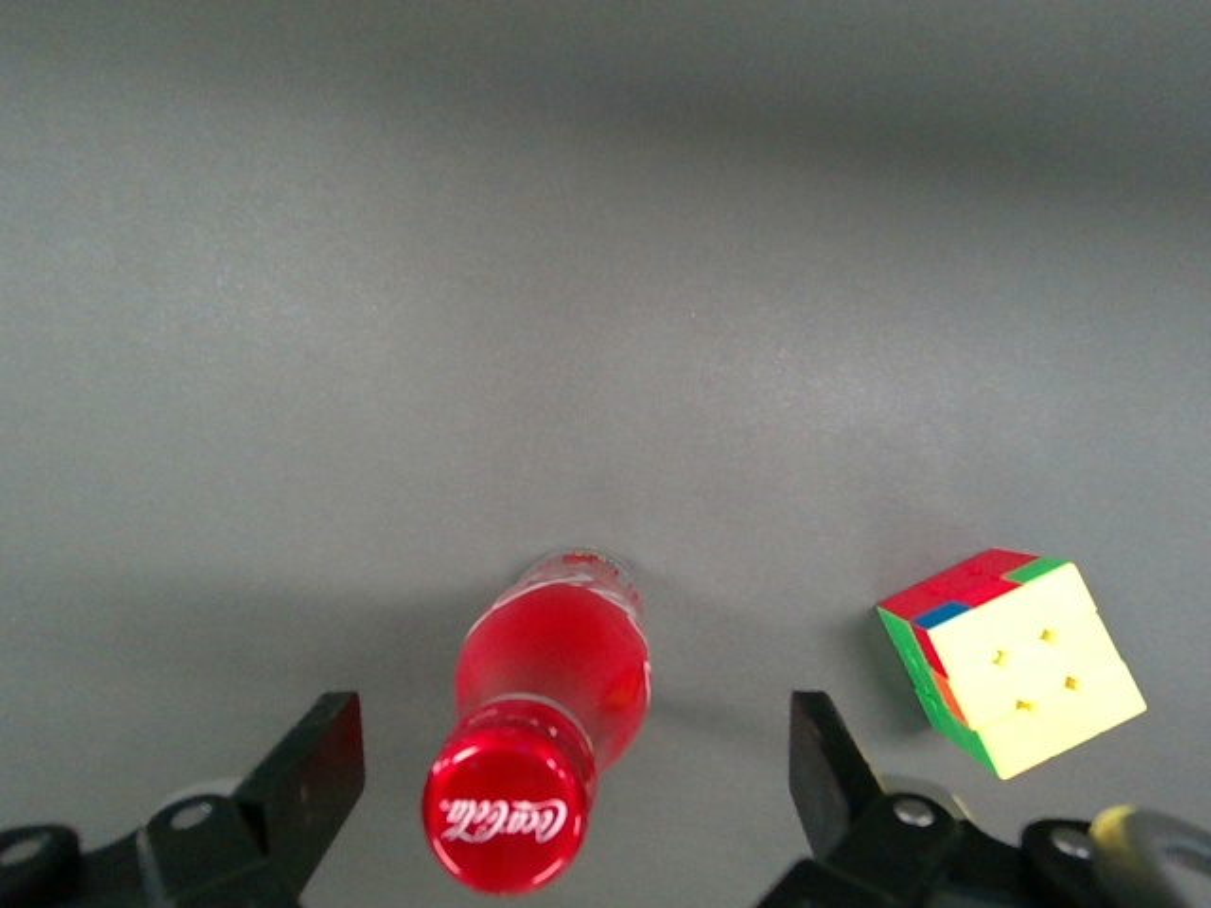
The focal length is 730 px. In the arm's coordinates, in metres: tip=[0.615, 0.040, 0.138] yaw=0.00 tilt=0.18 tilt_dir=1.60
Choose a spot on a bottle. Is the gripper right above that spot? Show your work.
Bottle: pixel (538, 717)
Going straight down, the gripper lands at: (568, 704)
Offset right in the image ≈ -0.004 m
Offset up in the image ≈ 0.006 m
Image right, in the arm's axes = (cos(yaw), sin(yaw)) = (cos(0.00), sin(0.00)) = (1.000, 0.000)
Image up, in the arm's axes = (-sin(yaw), cos(yaw)) = (0.000, 1.000)
Move = offset right × image right + offset up × image up = -0.004 × (1.000, 0.000) + 0.006 × (0.000, 1.000) = (-0.004, 0.006) m
New position = tip + move = (0.615, 0.040) + (-0.004, 0.006) = (0.611, 0.046) m
Distance to move = √((-0.004)² + 0.006²) = 0.007 m
Lined up (within 0.02 m)? 0.007 < 0.02, so yes
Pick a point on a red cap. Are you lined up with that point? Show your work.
Red cap: pixel (498, 820)
Going straight down, the gripper lands at: (568, 704)
Offset right in the image ≈ -0.009 m
Offset up in the image ≈ -0.008 m
Image right, in the arm's axes = (cos(yaw), sin(yaw)) = (cos(0.00), sin(0.00)) = (1.000, 0.000)
Image up, in the arm's axes = (-sin(yaw), cos(yaw)) = (0.000, 1.000)
Move = offset right × image right + offset up × image up = -0.009 × (1.000, 0.000) + (-0.008) × (0.000, 1.000) = (-0.009, -0.008) m
New position = tip + move = (0.615, 0.040) + (-0.009, -0.008) = (0.606, 0.032) m
Distance to move = √((-0.009)² + (-0.008)²) = 0.012 m
Lined up (within 0.02 m)? 0.012 < 0.02, so yes
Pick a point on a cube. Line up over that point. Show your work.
Cube: pixel (1015, 661)
Going straight down, the gripper lands at: (568, 704)
Offset right in the image ≈ 0.143 m
Offset up in the image ≈ -0.015 m (measured parallel to the ground, though from here the point appears above the landing spot)
Image right, in the arm's axes = (cos(yaw), sin(yaw)) = (cos(0.00), sin(0.00)) = (1.000, 0.000)
Image up, in the arm's axes = (-sin(yaw), cos(yaw)) = (0.000, 1.000)
Move = offset right × image right + offset up × image up = 0.143 × (1.000, 0.000) + (-0.015) × (0.000, 1.000) = (0.143, -0.015) m
New position = tip + move = (0.615, 0.040) + (0.143, -0.015) = (0.758, 0.025) m
Distance to move = √(0.143² + (-0.015)²) = 0.144 m
Lined up already (within 0.02 m)? 0.144 ≥ 0.02, so no
